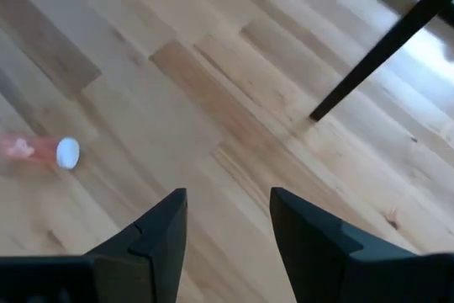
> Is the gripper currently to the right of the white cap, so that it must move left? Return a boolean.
true
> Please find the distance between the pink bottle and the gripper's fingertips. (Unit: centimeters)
roughly 22.6 centimeters
